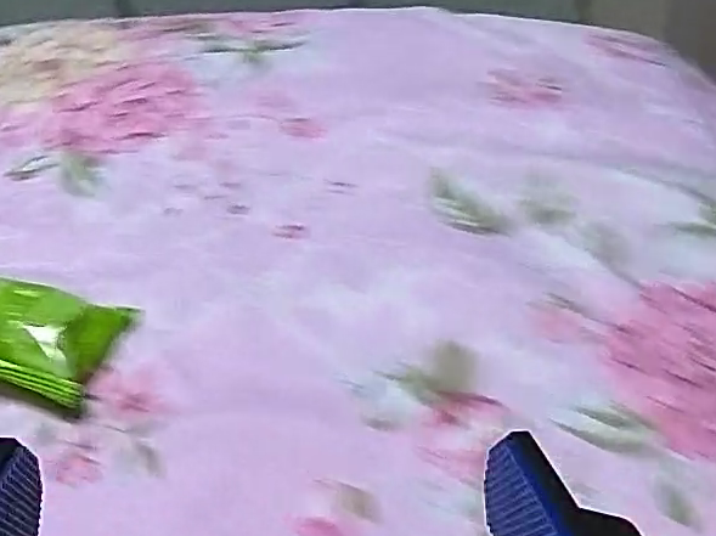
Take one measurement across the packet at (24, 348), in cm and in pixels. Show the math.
True span ≈ 3.8 cm
Edge pixels: (7, 387), (53, 286)
Apparent span = sqrt((53 - 7)^2 + (387 - 286)^2) = 111 px
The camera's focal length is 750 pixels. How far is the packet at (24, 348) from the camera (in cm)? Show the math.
Depth = focal length * true span / apparent span = 750 * 3.8 / 111 = 25.7 cm
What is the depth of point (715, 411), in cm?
20.4
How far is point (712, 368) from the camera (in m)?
0.217
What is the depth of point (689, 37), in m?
0.857
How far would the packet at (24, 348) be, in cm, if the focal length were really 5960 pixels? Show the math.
Depth = focal length * true span / apparent span = 5960 * 3.8 / 111 = 204.0 cm
